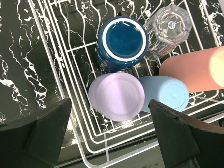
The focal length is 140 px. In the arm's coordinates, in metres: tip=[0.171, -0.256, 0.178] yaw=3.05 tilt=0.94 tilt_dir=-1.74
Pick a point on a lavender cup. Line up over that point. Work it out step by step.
Lavender cup: at (116, 96)
Where the gripper would land: (109, 102)
Error right in the image ≈ 0.008 m
Error up in the image ≈ 0.007 m
Image right, in the arm's axes = (cos(yaw), sin(yaw)) = (cos(3.05), sin(3.05)) = (-0.996, 0.091)
Image up, in the arm's axes = (-sin(yaw), cos(yaw)) = (-0.091, -0.996)
Move = error right × image right + error up × image up = 0.008 × (-0.996, 0.091) + 0.007 × (-0.091, -0.996) = (-0.009, -0.006) m
Goal = tip + move = (0.171, -0.256) + (-0.009, -0.006) = (0.162, -0.262) m
Distance to move = √((-0.009)² + (-0.006)²) = 0.011 m
Lined up before the move (within 0.02 m)? 0.011 < 0.02, so yes
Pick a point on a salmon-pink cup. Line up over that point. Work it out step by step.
Salmon-pink cup: at (196, 70)
Where the gripper would land: (109, 102)
Error right in the image ≈ 0.134 m
Error up in the image ≈ 0.047 m
Image right, in the arm's axes = (cos(yaw), sin(yaw)) = (cos(3.05), sin(3.05)) = (-0.996, 0.091)
Image up, in the arm's axes = (-sin(yaw), cos(yaw)) = (-0.091, -0.996)
Move = error right × image right + error up × image up = 0.134 × (-0.996, 0.091) + 0.047 × (-0.091, -0.996) = (-0.138, -0.035) m
Goal = tip + move = (0.171, -0.256) + (-0.138, -0.035) = (0.033, -0.291) m
Distance to move = √((-0.138)² + (-0.035)²) = 0.142 m
Lined up before the move (within 0.02 m)? 0.142 ≥ 0.02, so no
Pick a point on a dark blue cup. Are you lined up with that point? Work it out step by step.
Dark blue cup: at (122, 42)
Where the gripper would land: (109, 102)
Error right in the image ≈ 0.024 m
Error up in the image ≈ 0.093 m
Image right, in the arm's axes = (cos(yaw), sin(yaw)) = (cos(3.05), sin(3.05)) = (-0.996, 0.091)
Image up, in the arm's axes = (-sin(yaw), cos(yaw)) = (-0.091, -0.996)
Move = error right × image right + error up × image up = 0.024 × (-0.996, 0.091) + 0.093 × (-0.091, -0.996) = (-0.032, -0.090) m
Goal = tip + move = (0.171, -0.256) + (-0.032, -0.090) = (0.139, -0.346) m
Distance to move = √((-0.032)² + (-0.090)²) = 0.096 m
Lined up (within 0.02 m)? 0.096 ≥ 0.02, so no
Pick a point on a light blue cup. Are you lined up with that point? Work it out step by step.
Light blue cup: at (164, 95)
Where the gripper would land: (109, 102)
Error right in the image ≈ 0.084 m
Error up in the image ≈ 0.009 m
Image right, in the arm's axes = (cos(yaw), sin(yaw)) = (cos(3.05), sin(3.05)) = (-0.996, 0.091)
Image up, in the arm's axes = (-sin(yaw), cos(yaw)) = (-0.091, -0.996)
Move = error right × image right + error up × image up = 0.084 × (-0.996, 0.091) + 0.009 × (-0.091, -0.996) = (-0.084, -0.001) m
Goal = tip + move = (0.171, -0.256) + (-0.084, -0.001) = (0.087, -0.257) m
Distance to move = √((-0.084)² + (-0.001)²) = 0.084 m
Lined up (within 0.02 m)? 0.084 ≥ 0.02, so no
